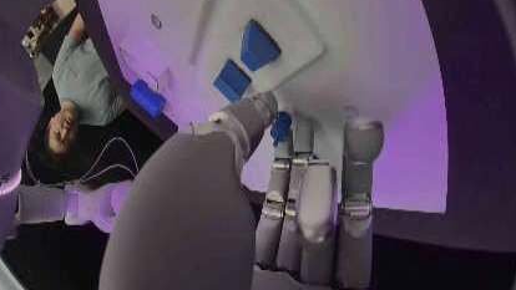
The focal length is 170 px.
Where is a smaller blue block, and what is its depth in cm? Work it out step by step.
Location: (232, 82)
Edge pixels: (221, 74), (245, 89)
Span in the image = sqrt((245 - 221)^2 + (89 - 74)^2) = 28 px
True span: about 1.9 cm
Depth = focal length * true span / span in the image = 170 * 1.9 / 28 = 11.5 cm
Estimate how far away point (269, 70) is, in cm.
10.2
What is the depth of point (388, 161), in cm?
10.2
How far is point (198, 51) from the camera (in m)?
0.131
